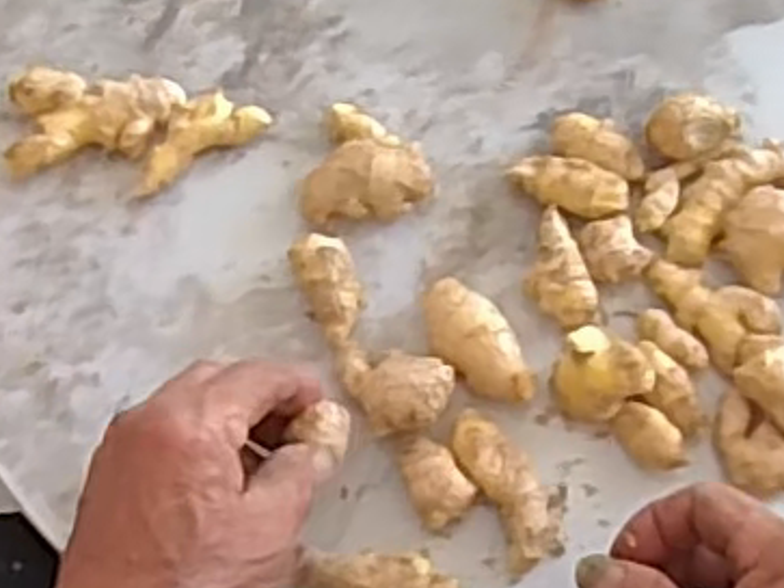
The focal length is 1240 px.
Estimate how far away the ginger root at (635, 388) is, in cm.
48.8
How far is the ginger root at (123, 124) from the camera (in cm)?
54.6
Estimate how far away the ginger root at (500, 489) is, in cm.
47.9
